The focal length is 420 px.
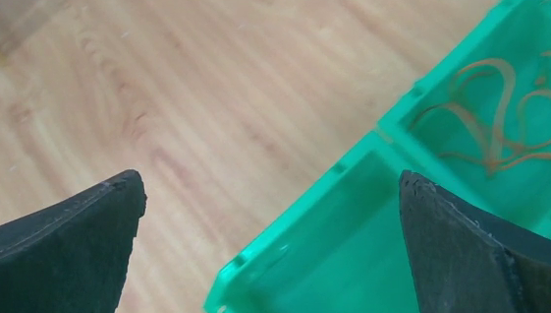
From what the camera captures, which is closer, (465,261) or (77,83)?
(465,261)

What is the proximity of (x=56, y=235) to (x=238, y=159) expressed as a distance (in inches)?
11.16

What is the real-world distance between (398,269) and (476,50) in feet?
0.561

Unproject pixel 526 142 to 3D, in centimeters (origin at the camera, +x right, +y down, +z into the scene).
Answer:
(19.8, -1.1, 32.6)

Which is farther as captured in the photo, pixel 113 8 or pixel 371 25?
pixel 113 8

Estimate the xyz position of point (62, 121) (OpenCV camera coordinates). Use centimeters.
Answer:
(-21.4, -3.5, 42.5)

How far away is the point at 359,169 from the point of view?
285 mm

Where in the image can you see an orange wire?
[499, 128]

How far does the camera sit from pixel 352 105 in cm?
36.5

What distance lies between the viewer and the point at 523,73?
33.7 cm

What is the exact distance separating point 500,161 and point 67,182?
0.386 metres

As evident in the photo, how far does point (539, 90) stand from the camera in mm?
332

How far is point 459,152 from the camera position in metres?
0.335

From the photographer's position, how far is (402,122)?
0.282 metres

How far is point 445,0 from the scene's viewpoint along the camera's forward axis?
0.367 m

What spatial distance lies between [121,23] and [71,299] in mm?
394

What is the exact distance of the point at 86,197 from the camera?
4.55 inches

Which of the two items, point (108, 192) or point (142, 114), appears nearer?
point (108, 192)
